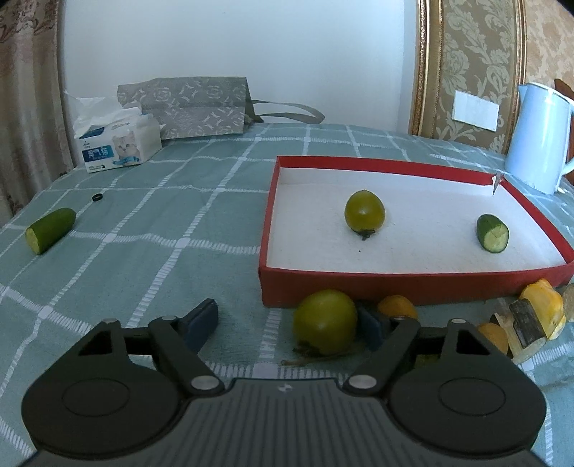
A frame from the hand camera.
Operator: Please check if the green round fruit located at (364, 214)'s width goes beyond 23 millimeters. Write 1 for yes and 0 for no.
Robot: 1
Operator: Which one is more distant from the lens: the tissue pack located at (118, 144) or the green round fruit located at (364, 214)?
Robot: The tissue pack.
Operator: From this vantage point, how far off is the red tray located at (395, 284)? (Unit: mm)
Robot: About 149 millimeters.
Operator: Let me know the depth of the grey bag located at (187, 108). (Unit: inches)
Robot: About 18.1 inches.
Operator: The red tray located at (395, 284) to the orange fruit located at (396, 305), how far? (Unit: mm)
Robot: About 15 millimeters.
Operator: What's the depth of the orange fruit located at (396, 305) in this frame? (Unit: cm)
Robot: About 13.9 centimeters.
